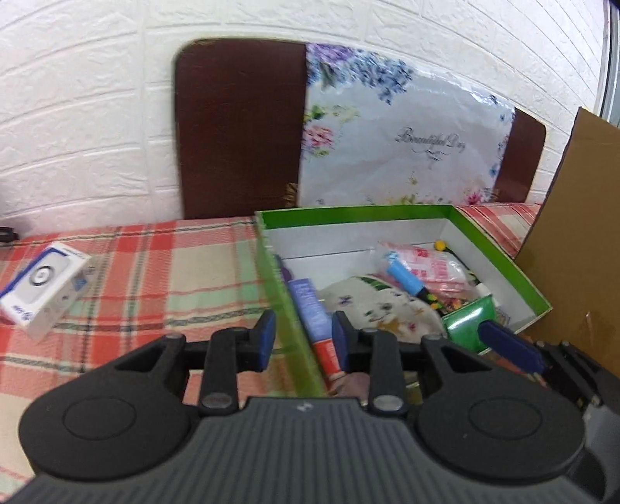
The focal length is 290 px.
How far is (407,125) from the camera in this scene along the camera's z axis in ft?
1.306

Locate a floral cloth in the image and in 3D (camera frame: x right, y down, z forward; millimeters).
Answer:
(382, 307), at (64, 45, 225)

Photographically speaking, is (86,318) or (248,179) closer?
(86,318)

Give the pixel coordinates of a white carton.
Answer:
[40,285]

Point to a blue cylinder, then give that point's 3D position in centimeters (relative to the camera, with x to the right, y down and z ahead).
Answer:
(407, 277), at (10.1, 2.5, 26.9)

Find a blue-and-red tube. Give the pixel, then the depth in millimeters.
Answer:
[315, 317], 200 millimeters

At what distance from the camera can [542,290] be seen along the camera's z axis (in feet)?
0.849

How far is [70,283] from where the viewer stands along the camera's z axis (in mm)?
226

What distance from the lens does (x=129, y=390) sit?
0.190 ft

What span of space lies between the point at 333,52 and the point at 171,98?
21.3cm

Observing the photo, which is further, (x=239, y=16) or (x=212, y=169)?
(x=212, y=169)

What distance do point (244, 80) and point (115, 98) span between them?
0.168 meters

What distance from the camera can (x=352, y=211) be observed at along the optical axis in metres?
0.319

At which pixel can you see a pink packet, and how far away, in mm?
(428,267), 286 mm

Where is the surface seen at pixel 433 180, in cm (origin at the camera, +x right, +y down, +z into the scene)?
(23.6, -13.0, 47.9)

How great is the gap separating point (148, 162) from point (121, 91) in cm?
10.7

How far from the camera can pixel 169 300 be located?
0.266 meters

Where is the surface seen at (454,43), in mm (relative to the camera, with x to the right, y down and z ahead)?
(256, -352, 346)

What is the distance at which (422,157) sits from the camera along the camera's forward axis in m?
0.442

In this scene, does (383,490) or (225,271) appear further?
(225,271)

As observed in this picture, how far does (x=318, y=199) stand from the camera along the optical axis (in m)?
0.433

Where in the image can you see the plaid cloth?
(162, 279)
